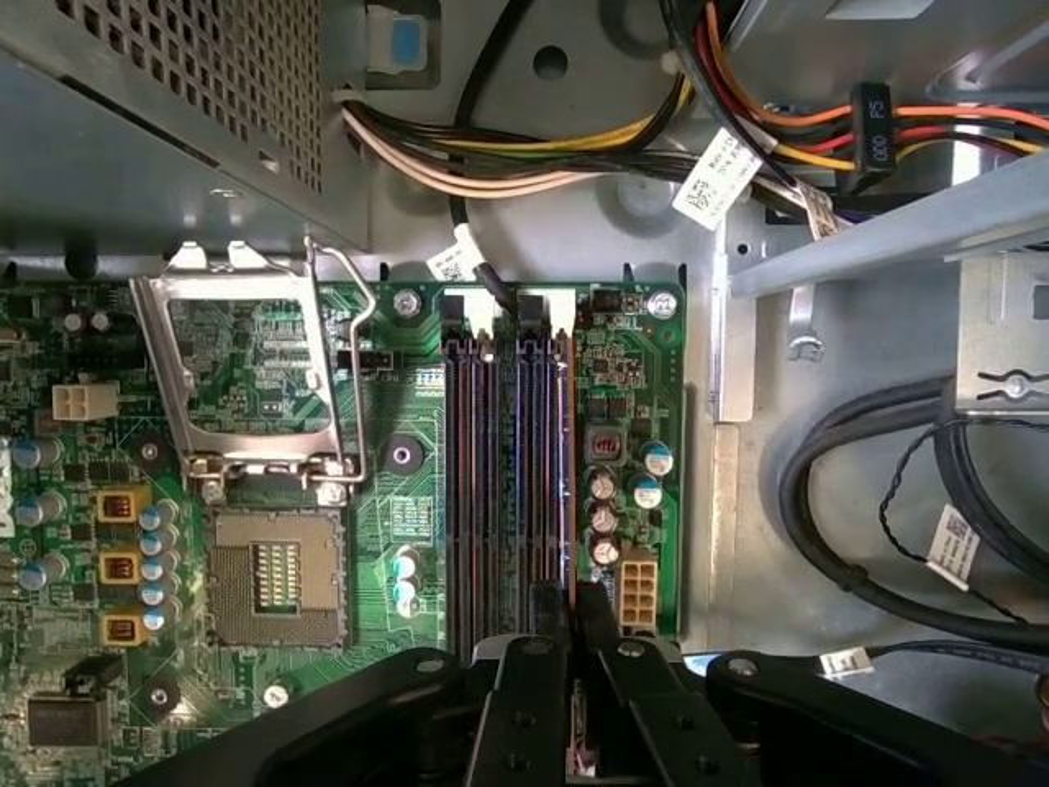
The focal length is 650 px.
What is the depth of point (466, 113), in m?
0.186
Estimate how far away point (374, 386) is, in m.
0.187
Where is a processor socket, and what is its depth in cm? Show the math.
Location: (281, 574)
Opposite edges: (212, 579), (343, 579)
Span in pixels = 343 - 212 = 131 px
Real span ≈ 3.9 cm
Depth = focal length × real span / span in pixels = 650 × 3.9 / 131 = 19.4 cm
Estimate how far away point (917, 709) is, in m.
0.203
